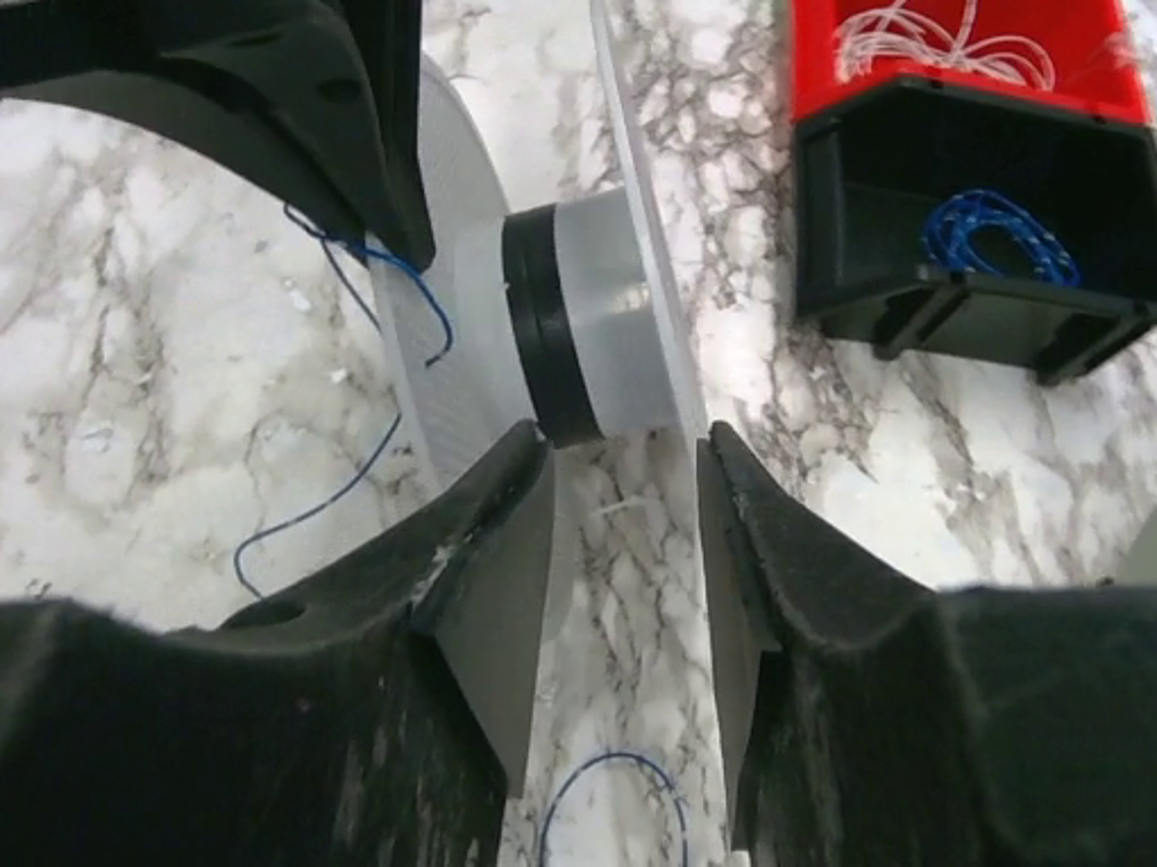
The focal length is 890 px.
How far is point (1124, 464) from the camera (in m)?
0.45
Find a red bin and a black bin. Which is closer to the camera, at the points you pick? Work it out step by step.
Red bin: at (997, 17), depth ≈ 53.7 cm
Black bin: at (915, 141), depth ≈ 46.6 cm
Compare the depths: 46.6 < 53.7
Closer: black bin
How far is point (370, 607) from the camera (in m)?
0.08
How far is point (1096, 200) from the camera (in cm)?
48.2
